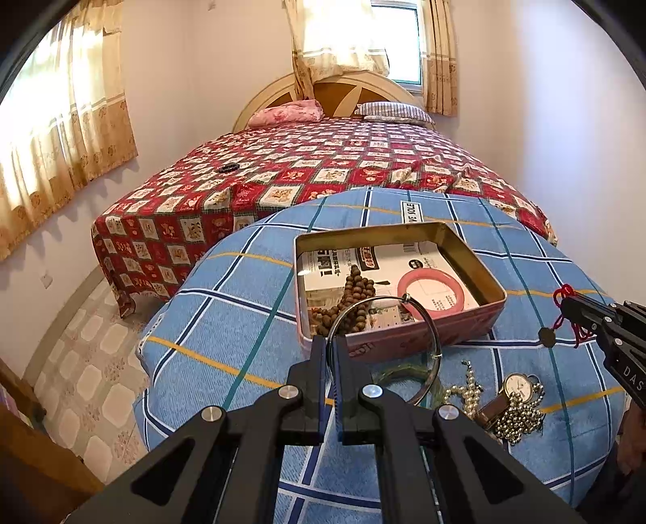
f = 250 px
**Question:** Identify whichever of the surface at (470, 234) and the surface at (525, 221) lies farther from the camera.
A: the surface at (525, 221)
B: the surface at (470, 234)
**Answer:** A: the surface at (525, 221)

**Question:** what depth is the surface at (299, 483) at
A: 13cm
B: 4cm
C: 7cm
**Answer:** A: 13cm

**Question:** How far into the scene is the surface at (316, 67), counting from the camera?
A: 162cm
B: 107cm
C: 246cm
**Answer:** A: 162cm

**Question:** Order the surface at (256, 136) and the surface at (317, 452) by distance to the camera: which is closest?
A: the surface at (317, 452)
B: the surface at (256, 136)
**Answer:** A: the surface at (317, 452)

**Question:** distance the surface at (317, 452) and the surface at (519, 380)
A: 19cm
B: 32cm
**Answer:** A: 19cm

